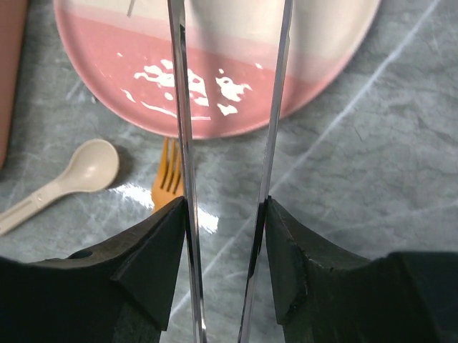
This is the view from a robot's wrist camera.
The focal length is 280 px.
Horizontally, the round cream-and-pink plate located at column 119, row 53 is offset from the gripper to the left.
The camera is separated from the round cream-and-pink plate by 18.8 cm.
